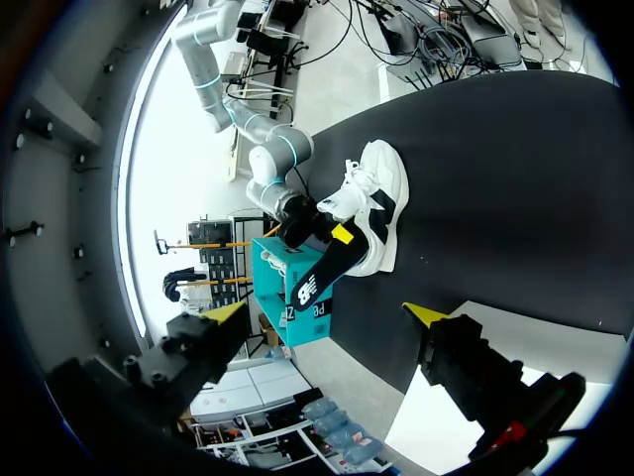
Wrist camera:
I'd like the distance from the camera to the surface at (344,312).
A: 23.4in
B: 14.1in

A

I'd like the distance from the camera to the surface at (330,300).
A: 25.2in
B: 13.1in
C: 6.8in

A

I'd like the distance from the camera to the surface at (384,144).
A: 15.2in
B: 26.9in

A

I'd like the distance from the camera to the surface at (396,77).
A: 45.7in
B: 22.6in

A

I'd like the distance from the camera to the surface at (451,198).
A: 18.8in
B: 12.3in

B

